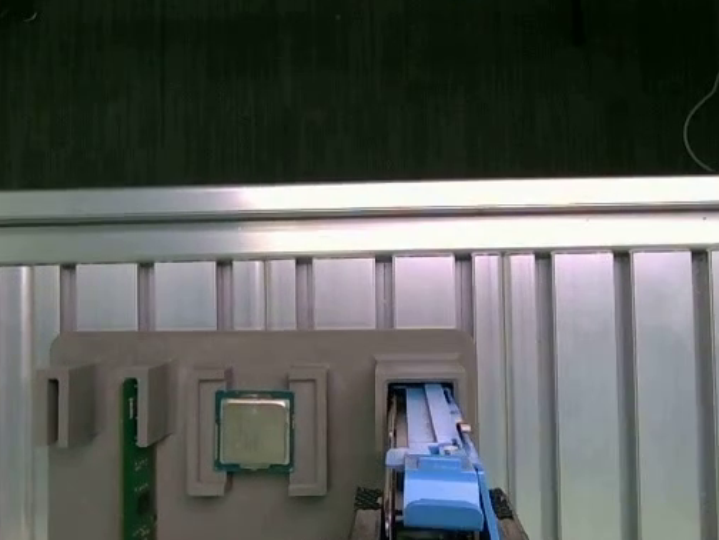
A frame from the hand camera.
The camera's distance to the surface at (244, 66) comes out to 111.1 cm.
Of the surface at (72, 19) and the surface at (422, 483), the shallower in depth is the surface at (422, 483).
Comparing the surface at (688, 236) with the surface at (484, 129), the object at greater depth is the surface at (484, 129).
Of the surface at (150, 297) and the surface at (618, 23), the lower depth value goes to the surface at (150, 297).
